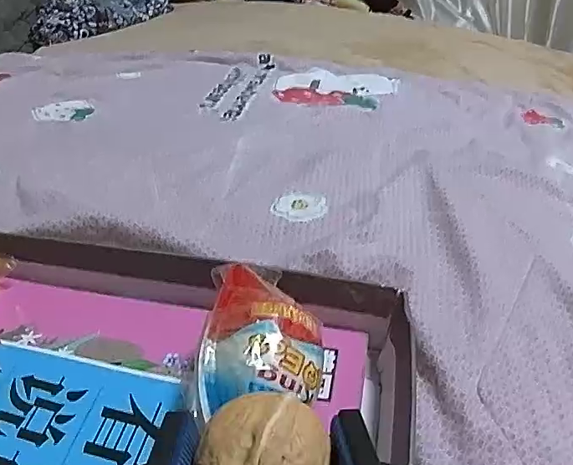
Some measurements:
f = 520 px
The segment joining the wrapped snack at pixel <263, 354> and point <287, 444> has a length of 8.0 cm.
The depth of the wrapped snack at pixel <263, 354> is 18.1 cm.
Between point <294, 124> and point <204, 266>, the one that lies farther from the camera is point <294, 124>.
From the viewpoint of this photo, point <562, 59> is 109.6 cm away.
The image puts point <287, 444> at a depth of 10.2 cm.
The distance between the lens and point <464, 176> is 39.5 cm.
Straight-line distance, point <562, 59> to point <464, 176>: 97.0 cm.
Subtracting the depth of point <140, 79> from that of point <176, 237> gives -29.4 cm.
